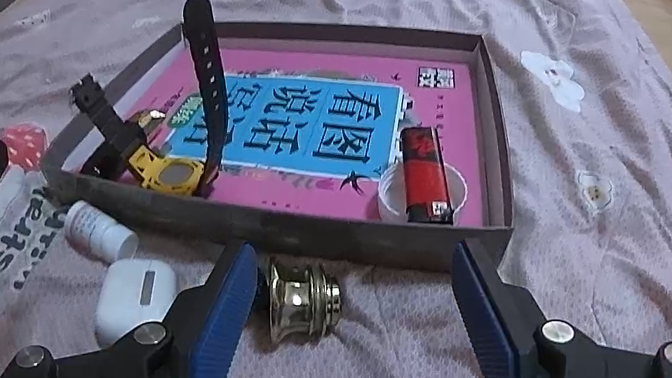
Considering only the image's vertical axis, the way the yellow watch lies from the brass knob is up.
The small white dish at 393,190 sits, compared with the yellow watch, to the right in the photo.
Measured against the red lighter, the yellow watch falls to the left in the image.
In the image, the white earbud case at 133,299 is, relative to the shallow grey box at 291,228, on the left.
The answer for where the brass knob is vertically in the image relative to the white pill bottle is down.
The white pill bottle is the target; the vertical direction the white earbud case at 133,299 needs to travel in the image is up.
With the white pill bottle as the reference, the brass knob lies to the right in the picture.
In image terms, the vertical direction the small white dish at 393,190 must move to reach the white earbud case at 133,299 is down.
